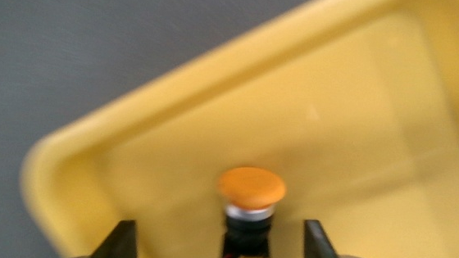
[request] For my lab report, what is the width of the orange-yellow button at (252, 188) in millimeters?
[reply] 38
[request] How much distance separates the camera from the yellow tray at (356, 96) in millimeters?
[reply] 187
